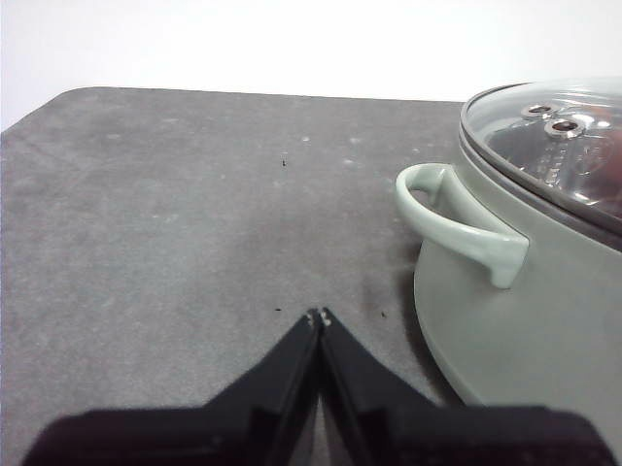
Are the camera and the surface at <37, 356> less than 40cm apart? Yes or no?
yes
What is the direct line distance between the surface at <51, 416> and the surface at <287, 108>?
The real-world distance between the surface at <51, 416> and the surface at <287, 108> is approximately 54.7cm.
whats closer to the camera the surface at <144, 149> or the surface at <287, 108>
Between the surface at <144, 149> and the surface at <287, 108>, the lens is nearest to the surface at <144, 149>.
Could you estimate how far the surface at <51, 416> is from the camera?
The distance between the camera and the surface at <51, 416> comes out to 23.1cm.
